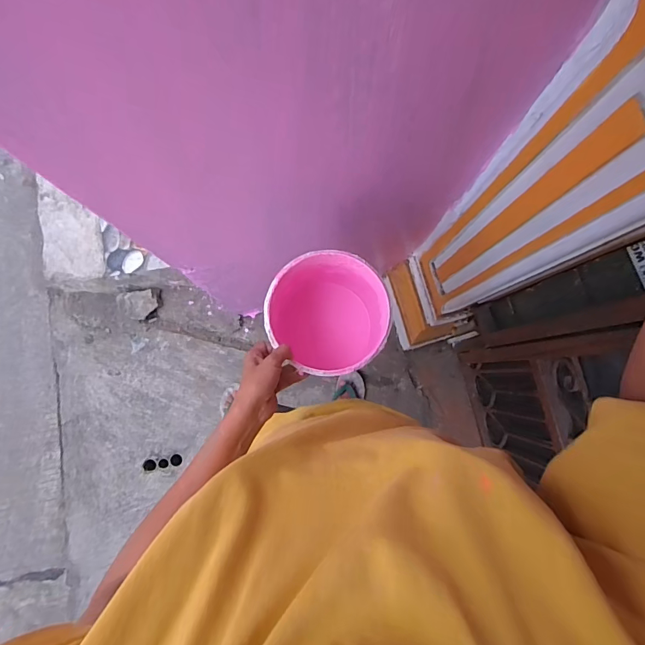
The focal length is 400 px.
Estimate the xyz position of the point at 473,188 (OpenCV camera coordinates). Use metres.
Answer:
(0.295, -0.262, 0.773)

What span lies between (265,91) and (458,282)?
733 millimetres

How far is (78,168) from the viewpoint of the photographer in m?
0.47

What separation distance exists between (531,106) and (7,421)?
175.8 centimetres

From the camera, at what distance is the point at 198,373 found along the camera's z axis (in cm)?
147.9

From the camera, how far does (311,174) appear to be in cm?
59.3

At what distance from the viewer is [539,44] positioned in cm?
46.1

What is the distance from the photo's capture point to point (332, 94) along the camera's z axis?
433 millimetres

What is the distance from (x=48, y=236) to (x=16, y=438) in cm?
72.6

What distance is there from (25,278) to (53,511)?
83.4cm

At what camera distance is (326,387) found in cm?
144.1

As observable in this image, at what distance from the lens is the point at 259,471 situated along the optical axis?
0.29 meters

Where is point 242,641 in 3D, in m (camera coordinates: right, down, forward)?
(-0.035, 0.142, 0.182)

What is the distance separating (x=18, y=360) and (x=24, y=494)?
1.509 feet

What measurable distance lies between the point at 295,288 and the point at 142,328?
1.02m

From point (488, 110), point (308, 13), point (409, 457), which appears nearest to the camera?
point (409, 457)

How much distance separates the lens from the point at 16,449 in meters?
1.40

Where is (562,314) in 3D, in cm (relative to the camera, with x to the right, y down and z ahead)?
(47.7, -1.7, 78.8)

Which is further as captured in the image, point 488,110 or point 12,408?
point 12,408

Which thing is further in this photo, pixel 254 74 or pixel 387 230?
pixel 387 230

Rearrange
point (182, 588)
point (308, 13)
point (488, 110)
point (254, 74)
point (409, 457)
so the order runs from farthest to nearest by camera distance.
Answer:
1. point (488, 110)
2. point (254, 74)
3. point (308, 13)
4. point (409, 457)
5. point (182, 588)

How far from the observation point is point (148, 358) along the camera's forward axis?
1.50 meters

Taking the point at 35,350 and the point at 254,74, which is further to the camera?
the point at 35,350
